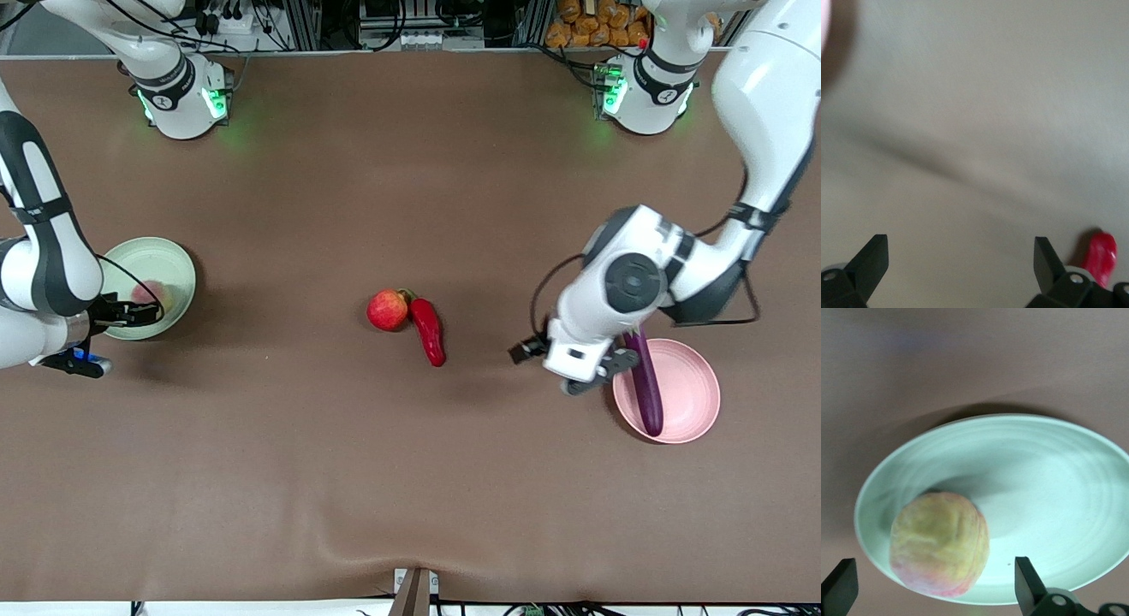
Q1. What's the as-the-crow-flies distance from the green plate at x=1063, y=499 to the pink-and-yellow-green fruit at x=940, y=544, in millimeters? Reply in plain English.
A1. Close to 106 millimeters.

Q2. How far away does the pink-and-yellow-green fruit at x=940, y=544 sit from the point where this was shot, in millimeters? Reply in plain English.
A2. I'd estimate 180 millimeters.

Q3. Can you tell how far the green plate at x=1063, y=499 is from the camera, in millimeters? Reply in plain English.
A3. I'd say 222 millimeters.

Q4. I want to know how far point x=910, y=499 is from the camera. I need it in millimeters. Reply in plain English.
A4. Somewhere near 214 millimeters.

